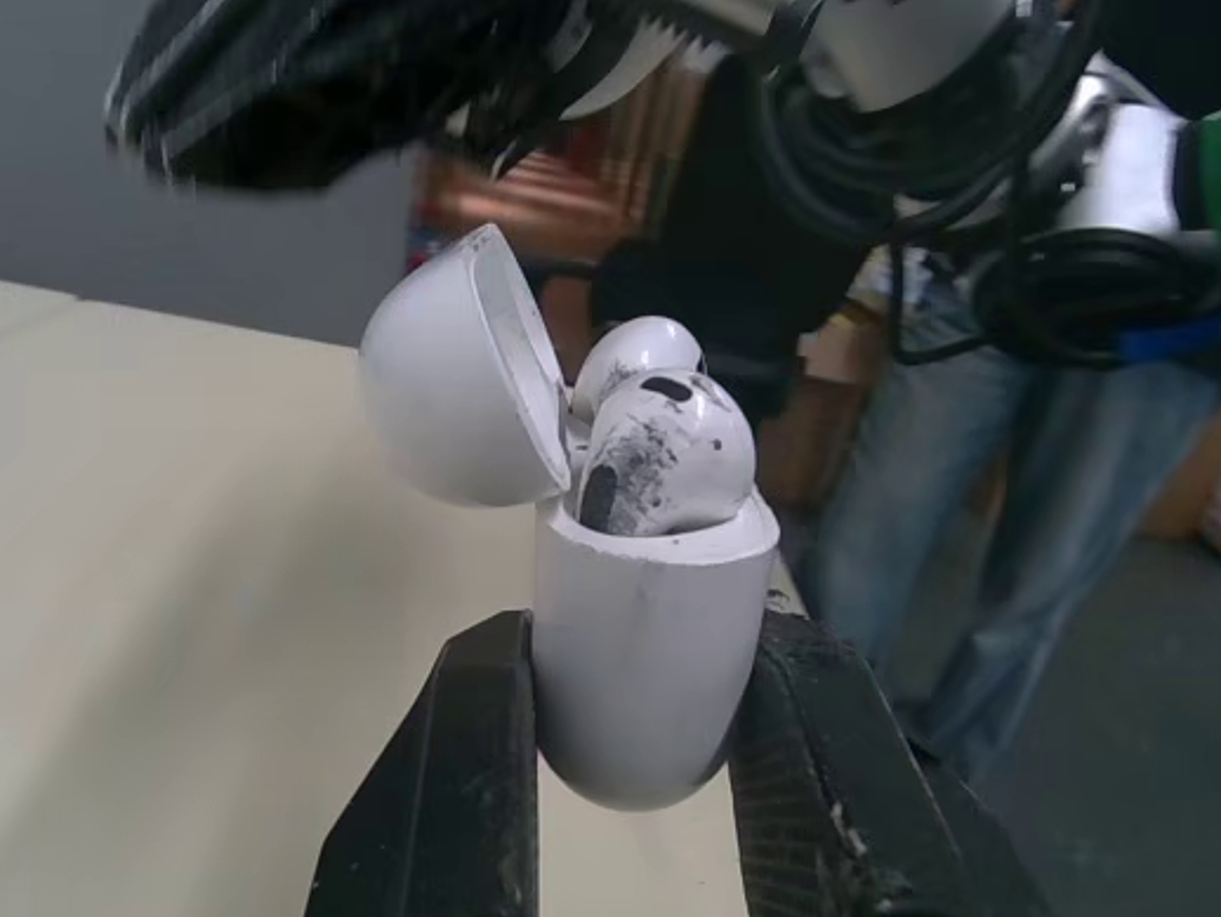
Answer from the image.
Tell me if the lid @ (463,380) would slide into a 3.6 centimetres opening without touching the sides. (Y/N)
Y
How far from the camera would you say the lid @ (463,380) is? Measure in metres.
That's 0.068 metres.
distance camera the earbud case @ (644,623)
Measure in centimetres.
7.1 centimetres, roughly.
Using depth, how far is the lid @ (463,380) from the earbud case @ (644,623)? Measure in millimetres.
Somewhere around 23 millimetres.
